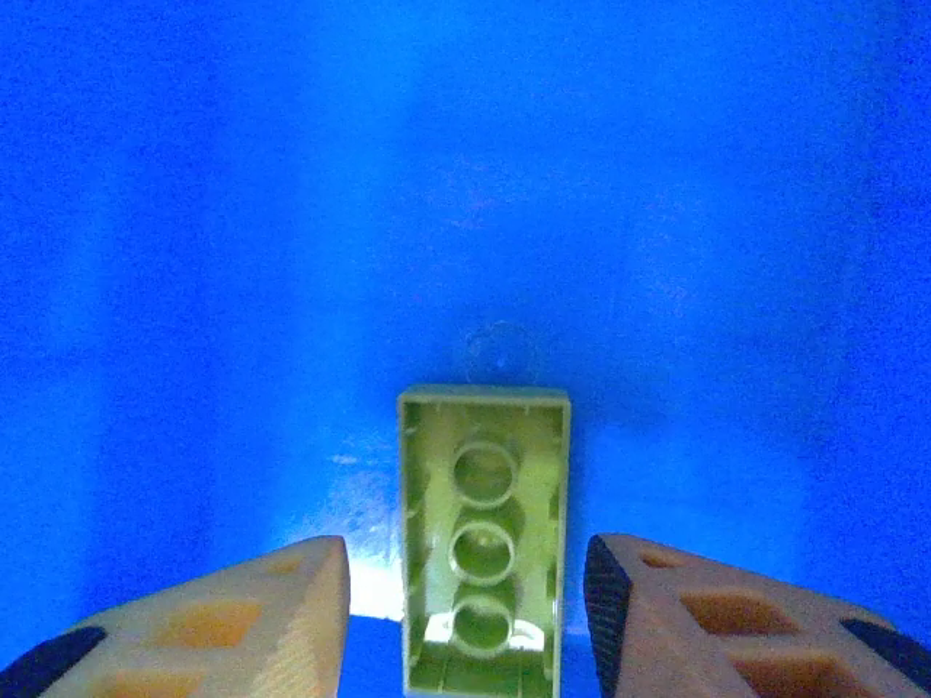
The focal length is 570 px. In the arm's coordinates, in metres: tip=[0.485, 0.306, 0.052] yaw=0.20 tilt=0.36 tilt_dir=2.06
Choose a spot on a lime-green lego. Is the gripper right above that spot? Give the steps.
Lime-green lego: at (483, 450)
Going straight down, the gripper lands at: (476, 524)
Gap right in the picture ≈ 0.001 m
Gap up in the picture ≈ 0.013 m
Picture right, in the arm's axes = (cos(yaw), sin(yaw)) = (cos(0.20), sin(0.20)) = (0.980, 0.199)
Picture up, in the arm's axes = (-sin(yaw), cos(yaw)) = (-0.199, 0.980)
Move = gap right × picture right + gap up × picture up = 0.001 × (0.980, 0.199) + 0.013 × (-0.199, 0.980) = (-0.002, 0.013) m
Goal = tip + move = (0.485, 0.306) + (-0.002, 0.013) = (0.483, 0.319) m
Distance to move = √((-0.002)² + 0.013²) = 0.013 m
Lined up (within 0.02 m)? 0.013 < 0.02, so yes
